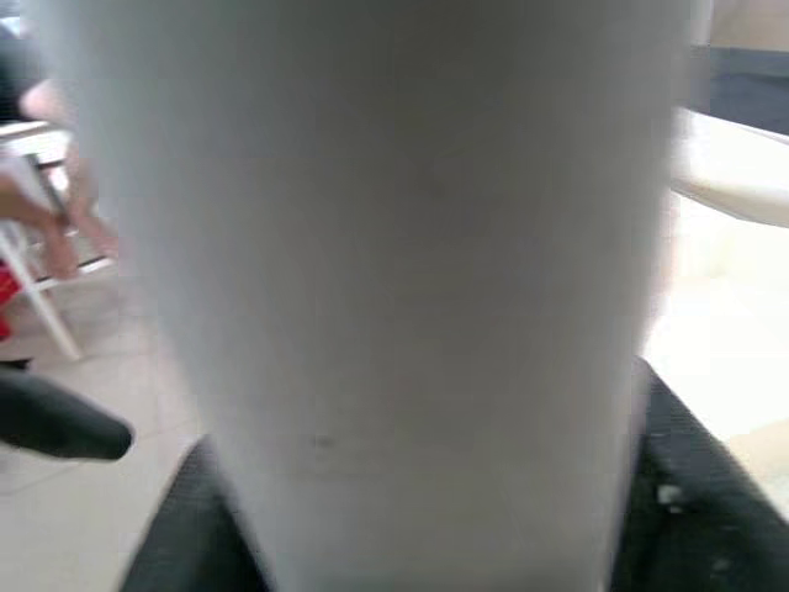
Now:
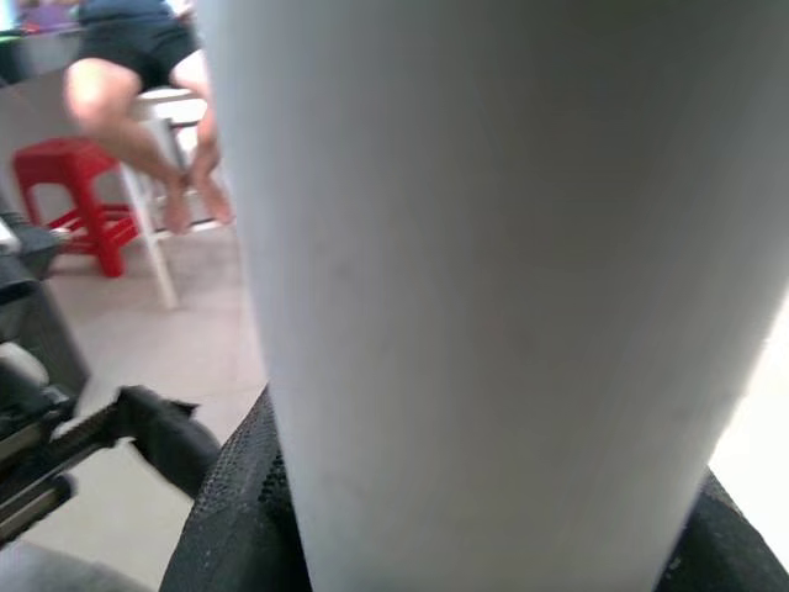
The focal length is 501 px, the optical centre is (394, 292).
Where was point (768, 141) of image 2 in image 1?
out of view
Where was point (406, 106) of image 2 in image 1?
out of view
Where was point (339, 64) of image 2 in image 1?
out of view
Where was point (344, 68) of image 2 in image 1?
out of view
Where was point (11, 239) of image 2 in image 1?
out of view
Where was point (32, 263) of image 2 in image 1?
out of view
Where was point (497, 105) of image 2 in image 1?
out of view
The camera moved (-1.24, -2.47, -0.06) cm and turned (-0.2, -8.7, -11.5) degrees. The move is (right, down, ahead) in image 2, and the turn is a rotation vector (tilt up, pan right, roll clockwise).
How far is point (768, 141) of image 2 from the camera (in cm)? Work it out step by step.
Match in image 1: out of view, so can't triangulate
Estimated depth ~ 3.8 cm
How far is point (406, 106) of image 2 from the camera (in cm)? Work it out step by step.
Match in image 1: out of view, so can't triangulate
Estimated depth ~ 3.7 cm
